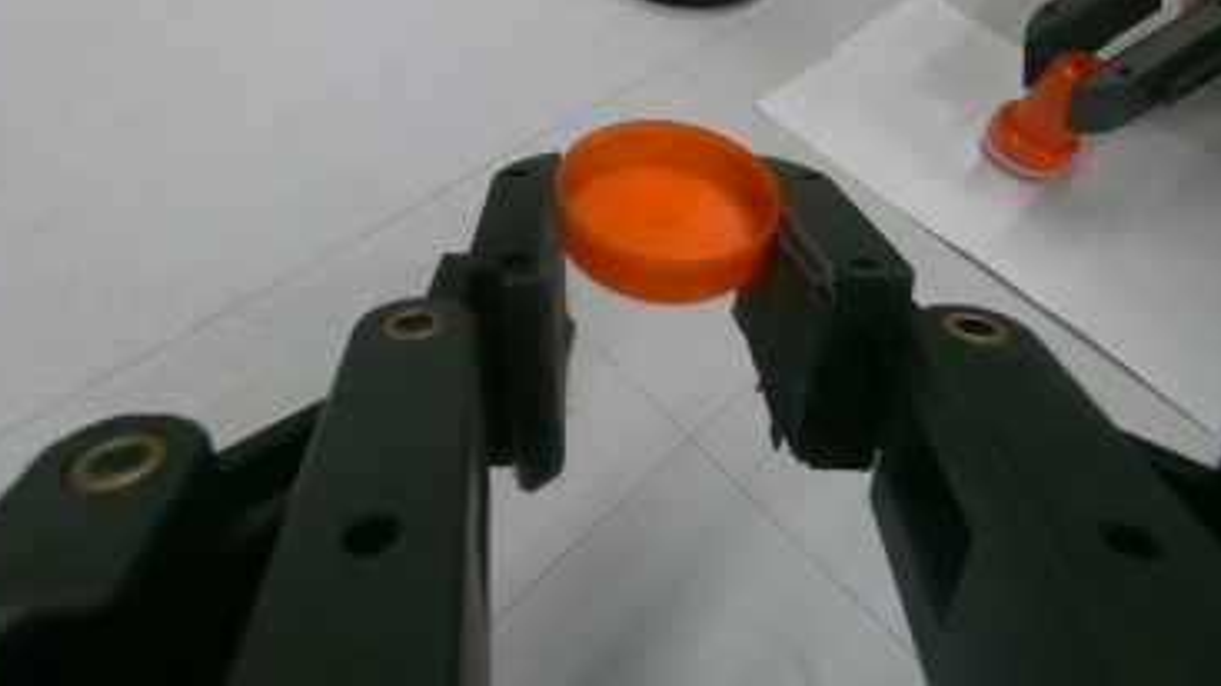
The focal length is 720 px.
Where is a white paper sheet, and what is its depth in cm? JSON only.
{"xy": [1152, 244], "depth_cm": 21.1}
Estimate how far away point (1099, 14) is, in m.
0.202
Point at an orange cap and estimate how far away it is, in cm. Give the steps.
Position in the image: (1029, 141)
Edges: (1028, 93), (1080, 145)
Size in the image = sqrt((1080 - 1028)**2 + (145 - 93)**2) = 74 px
Physical size ~ 2.2 cm
Depth = focal length * physical size / size in the image = 720 * 2.2 / 74 = 21.4 cm
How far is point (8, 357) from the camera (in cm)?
15.3
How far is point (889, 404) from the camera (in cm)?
8.4
